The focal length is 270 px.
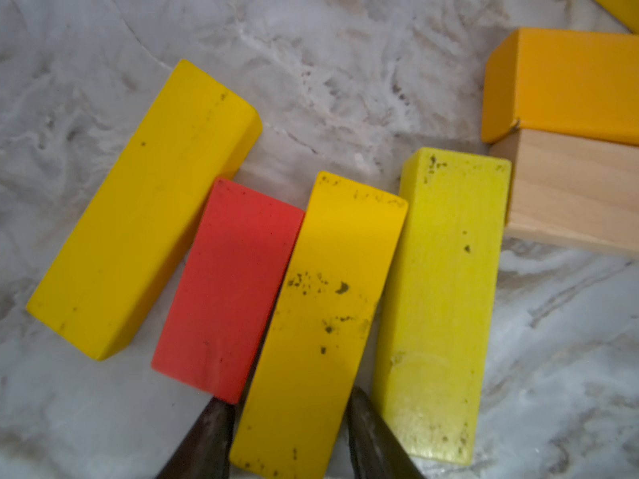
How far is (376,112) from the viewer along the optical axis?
10.3 cm

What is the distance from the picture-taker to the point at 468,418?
8.6cm

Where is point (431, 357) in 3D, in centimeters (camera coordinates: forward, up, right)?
(8.7, -3.5, 3.4)

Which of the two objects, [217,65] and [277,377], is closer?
[277,377]

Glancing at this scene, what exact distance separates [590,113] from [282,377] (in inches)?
4.76

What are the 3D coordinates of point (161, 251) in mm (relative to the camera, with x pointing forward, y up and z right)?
(78, -3, -49)

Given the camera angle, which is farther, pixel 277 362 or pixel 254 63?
pixel 254 63

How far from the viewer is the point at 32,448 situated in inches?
3.25

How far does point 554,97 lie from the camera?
0.093 metres

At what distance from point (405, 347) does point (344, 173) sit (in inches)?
2.30

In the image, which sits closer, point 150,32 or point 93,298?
point 93,298

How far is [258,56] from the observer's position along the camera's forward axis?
0.326ft

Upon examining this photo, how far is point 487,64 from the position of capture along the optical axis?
10.6cm

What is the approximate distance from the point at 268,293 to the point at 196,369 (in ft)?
0.098

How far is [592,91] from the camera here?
9.5 centimetres

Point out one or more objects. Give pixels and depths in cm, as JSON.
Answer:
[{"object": "amber block", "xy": [320, 323], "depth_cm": 7.9}, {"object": "short red block", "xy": [231, 286], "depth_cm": 7.6}, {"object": "lime-yellow block", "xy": [443, 310], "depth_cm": 8.8}, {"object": "bright yellow block", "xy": [144, 208], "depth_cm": 7.8}, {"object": "plain wood block", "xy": [592, 194], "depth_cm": 9.3}, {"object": "orange block", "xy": [584, 86], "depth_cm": 9.4}]

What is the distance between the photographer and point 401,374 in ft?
0.281

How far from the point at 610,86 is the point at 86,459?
20.8cm
